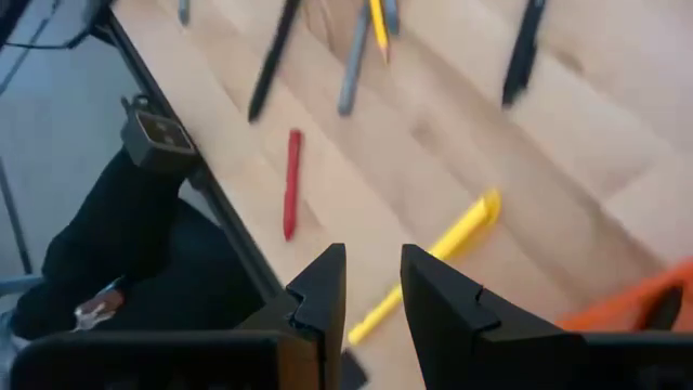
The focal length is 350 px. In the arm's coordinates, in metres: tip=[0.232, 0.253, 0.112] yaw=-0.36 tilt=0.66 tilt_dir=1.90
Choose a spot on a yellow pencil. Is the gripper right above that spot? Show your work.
Yellow pencil: at (480, 217)
Going straight down, the gripper lands at: (449, 251)
Error right in the image ≈ 0.019 m
Error up in the image ≈ 0.021 m
Image right, in the arm's axes = (cos(yaw), sin(yaw)) = (cos(-0.36), sin(-0.36)) = (0.936, -0.352)
Image up, in the arm's axes = (-sin(yaw), cos(yaw)) = (0.352, 0.936)
Move = error right · image right + error up · image up = 0.019 · (0.936, -0.352) + 0.021 · (0.352, 0.936) = (0.025, 0.013) m
New position = tip + move = (0.232, 0.253) + (0.025, 0.013) = (0.257, 0.266) m
Length of the move = √(0.025² + 0.013²) = 0.028 m
Lined up (within 0.02 m)? 0.028 ≥ 0.02, so no
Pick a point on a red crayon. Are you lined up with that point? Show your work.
Red crayon: at (295, 137)
Going straight down, the gripper lands at: (449, 251)
Error right in the image ≈ -0.117 m
Error up in the image ≈ 0.090 m
Image right, in the arm's axes = (cos(yaw), sin(yaw)) = (cos(-0.36), sin(-0.36)) = (0.936, -0.352)
Image up, in the arm's axes = (-sin(yaw), cos(yaw)) = (0.352, 0.936)
Move = error right · image right + error up · image up = -0.117 · (0.936, -0.352) + 0.090 · (0.352, 0.936) = (-0.078, 0.125) m
New position = tip + move = (0.232, 0.253) + (-0.078, 0.125) = (0.154, 0.378) m
Length of the move = √((-0.078)² + 0.125²) = 0.147 m
Lined up (within 0.02 m)? 0.147 ≥ 0.02, so no
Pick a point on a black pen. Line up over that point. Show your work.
Black pen: at (525, 43)
Going straight down, the gripper lands at: (449, 251)
Error right in the image ≈ 0.050 m
Error up in the image ≈ 0.127 m
Image right, in the arm's axes = (cos(yaw), sin(yaw)) = (cos(-0.36), sin(-0.36)) = (0.936, -0.352)
Image up, in the arm's axes = (-sin(yaw), cos(yaw)) = (0.352, 0.936)
Move = error right · image right + error up · image up = 0.050 · (0.936, -0.352) + 0.127 · (0.352, 0.936) = (0.092, 0.101) m
New position = tip + move = (0.232, 0.253) + (0.092, 0.101) = (0.324, 0.354) m
Length of the move = √(0.092² + 0.101²) = 0.137 m
Lined up already (within 0.02 m)? 0.137 ≥ 0.02, so no
